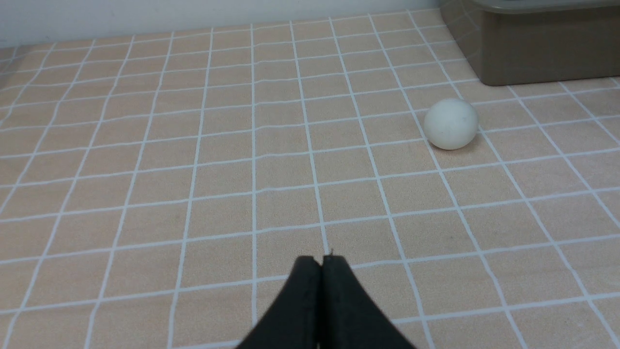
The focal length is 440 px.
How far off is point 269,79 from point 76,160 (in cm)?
19.4

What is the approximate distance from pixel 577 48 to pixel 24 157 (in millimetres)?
481

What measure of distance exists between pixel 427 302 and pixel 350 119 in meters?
0.189

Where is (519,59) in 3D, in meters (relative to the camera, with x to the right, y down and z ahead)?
(0.184, -0.106, 0.390)

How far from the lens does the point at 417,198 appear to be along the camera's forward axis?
0.320 meters

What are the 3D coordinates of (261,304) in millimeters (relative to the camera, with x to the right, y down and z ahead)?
(-30, 74, 262)

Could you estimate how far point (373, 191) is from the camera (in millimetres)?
327

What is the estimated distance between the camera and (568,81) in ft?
1.382

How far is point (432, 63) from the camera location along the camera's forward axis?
0.460 m

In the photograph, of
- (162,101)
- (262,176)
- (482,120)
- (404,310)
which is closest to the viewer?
(404,310)

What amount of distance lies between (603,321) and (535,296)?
0.118 ft

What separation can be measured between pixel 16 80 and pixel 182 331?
1.228 ft

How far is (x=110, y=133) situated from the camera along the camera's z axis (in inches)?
15.39

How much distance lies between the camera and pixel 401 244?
29.0cm

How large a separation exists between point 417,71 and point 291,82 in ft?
0.424

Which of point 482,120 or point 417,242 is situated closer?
point 417,242

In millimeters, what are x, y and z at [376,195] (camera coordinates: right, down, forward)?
(48, 11, 324)

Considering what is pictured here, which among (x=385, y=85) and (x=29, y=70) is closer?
(x=385, y=85)

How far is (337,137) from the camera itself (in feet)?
1.233

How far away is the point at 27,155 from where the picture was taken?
1.220 ft

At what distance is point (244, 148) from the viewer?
0.370m

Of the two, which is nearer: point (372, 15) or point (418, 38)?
point (418, 38)

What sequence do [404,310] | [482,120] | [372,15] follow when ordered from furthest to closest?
[372,15] > [482,120] > [404,310]
